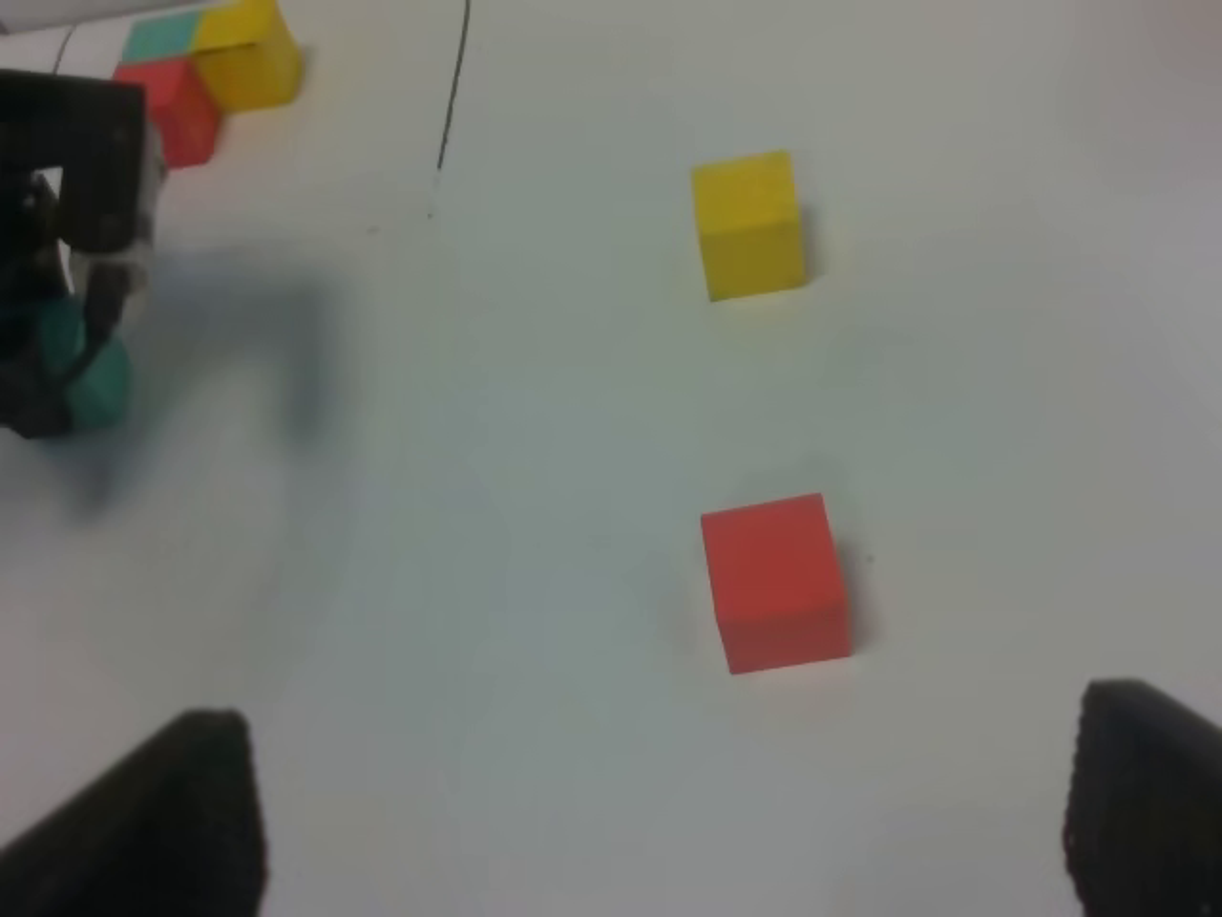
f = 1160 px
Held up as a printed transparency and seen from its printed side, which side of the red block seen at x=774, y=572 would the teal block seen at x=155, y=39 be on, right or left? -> Left.
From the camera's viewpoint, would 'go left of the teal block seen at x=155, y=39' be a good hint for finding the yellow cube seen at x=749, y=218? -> No.
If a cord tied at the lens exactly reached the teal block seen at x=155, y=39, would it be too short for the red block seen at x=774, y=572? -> No.
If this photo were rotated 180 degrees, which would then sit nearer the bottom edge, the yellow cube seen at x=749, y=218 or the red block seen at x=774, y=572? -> The yellow cube.
